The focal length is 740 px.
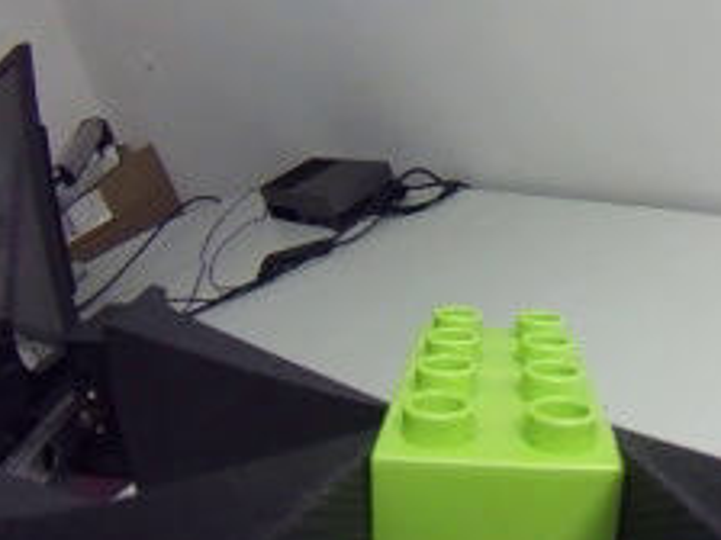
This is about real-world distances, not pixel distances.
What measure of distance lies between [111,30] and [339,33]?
1292mm

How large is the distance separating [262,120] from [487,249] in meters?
0.81

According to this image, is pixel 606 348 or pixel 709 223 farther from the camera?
pixel 709 223

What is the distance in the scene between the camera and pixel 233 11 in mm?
1337

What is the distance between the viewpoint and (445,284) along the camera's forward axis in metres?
0.77

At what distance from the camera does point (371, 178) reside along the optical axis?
1.06 metres

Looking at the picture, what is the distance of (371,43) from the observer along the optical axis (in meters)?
1.03

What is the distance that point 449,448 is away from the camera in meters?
0.09

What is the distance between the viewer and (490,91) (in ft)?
2.88

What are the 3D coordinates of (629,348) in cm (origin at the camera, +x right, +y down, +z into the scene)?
(20.9, 6.3, 54.6)

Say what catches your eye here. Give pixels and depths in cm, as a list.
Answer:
- lime brick (503,467): 8.3 cm

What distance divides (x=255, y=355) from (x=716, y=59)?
1.936 ft

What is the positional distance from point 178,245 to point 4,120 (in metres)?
0.50

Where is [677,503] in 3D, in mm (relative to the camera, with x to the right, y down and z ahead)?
(29, 23, 62)

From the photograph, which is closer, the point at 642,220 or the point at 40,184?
the point at 642,220

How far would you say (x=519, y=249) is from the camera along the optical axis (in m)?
0.77

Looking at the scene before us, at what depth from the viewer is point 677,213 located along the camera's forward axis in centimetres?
70.2

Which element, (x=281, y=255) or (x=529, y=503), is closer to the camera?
(x=529, y=503)
